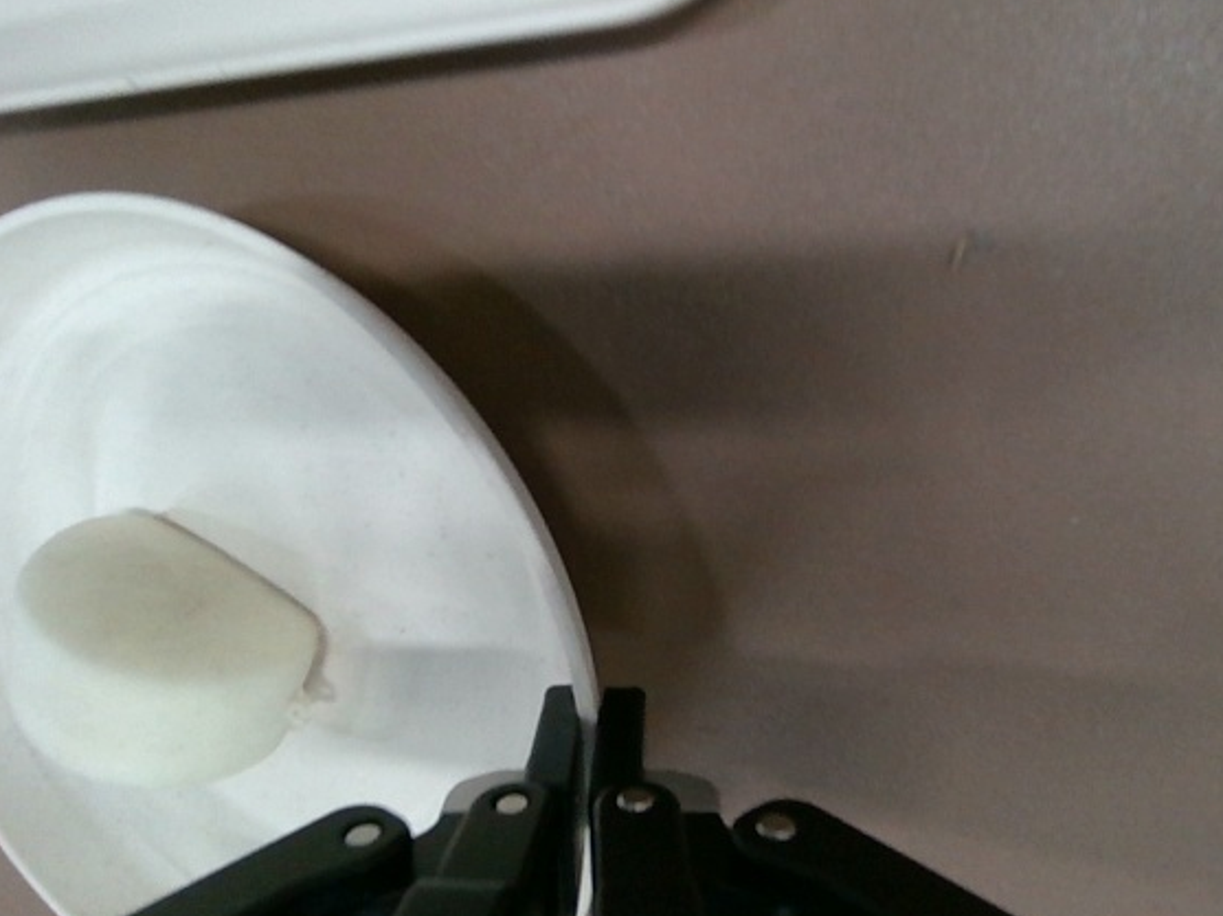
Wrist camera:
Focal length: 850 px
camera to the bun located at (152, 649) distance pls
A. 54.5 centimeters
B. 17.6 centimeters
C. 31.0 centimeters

B.

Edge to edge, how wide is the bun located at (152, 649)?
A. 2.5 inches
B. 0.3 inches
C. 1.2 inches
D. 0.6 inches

A.

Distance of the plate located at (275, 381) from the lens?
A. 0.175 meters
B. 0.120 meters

A.

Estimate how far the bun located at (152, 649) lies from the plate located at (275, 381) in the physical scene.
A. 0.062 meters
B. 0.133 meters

A.

